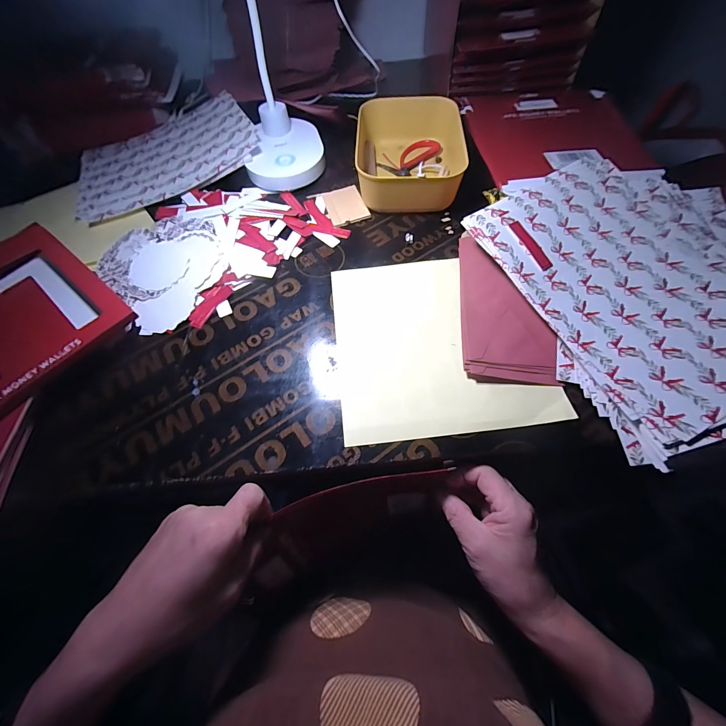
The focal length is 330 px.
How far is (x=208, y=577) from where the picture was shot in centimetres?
21.2

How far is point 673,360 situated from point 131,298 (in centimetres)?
55.6

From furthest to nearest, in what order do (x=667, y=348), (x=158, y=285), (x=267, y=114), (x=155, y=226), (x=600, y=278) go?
(x=267, y=114) > (x=155, y=226) > (x=158, y=285) > (x=600, y=278) > (x=667, y=348)

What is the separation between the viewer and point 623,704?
227 mm

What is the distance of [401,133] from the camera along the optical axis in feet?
1.68

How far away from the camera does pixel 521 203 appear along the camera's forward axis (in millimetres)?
359

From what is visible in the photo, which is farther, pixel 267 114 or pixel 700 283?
pixel 267 114

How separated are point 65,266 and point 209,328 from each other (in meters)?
0.19

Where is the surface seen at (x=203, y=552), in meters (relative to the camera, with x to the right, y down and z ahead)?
(-0.103, 0.123, 0.213)

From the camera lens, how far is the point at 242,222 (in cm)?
44.5

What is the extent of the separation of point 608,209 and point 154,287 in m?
0.52

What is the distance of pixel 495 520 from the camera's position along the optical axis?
0.27 m

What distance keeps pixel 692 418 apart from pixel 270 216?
49.8cm

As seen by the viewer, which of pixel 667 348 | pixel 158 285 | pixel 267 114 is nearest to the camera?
pixel 667 348

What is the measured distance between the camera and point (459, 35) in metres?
0.48

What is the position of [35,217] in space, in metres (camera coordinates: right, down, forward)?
(-0.466, -0.207, 0.467)

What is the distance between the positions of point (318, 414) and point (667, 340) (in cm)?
32.5

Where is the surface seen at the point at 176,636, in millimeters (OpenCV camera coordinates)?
(-116, 170, 204)

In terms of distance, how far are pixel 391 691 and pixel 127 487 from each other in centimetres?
26.2

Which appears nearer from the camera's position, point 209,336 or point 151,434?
point 151,434

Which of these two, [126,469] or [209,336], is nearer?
[126,469]

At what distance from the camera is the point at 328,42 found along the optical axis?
1.782 feet

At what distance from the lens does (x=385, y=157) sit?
507mm
